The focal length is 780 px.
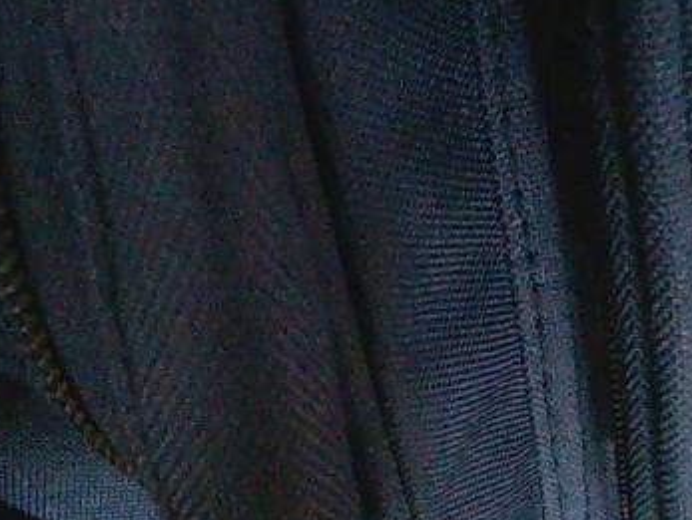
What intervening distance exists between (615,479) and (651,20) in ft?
0.196

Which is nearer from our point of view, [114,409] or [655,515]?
[114,409]

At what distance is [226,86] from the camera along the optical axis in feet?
0.214

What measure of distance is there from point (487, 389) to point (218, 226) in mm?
45

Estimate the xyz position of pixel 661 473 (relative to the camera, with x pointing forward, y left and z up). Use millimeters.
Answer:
(100, -40, -27)

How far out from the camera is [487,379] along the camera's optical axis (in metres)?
0.094

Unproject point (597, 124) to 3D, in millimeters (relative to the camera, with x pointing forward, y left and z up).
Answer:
(81, -25, 14)

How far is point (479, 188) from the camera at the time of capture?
0.282 ft

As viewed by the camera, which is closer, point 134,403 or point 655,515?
point 134,403

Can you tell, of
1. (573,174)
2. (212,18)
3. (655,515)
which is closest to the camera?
(212,18)

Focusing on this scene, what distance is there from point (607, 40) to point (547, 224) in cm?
2.1

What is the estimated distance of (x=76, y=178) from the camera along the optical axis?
0.064m

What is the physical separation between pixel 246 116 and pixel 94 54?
13mm

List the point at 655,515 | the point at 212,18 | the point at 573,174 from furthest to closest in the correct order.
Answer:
the point at 655,515, the point at 573,174, the point at 212,18

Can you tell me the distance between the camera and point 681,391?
9.3 cm

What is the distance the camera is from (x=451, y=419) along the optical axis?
94 millimetres

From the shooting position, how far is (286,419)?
69 mm

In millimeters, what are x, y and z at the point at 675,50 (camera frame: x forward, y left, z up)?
(76, -31, 20)

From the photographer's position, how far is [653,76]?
77 mm

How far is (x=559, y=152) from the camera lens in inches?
3.29

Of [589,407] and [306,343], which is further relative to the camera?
[589,407]
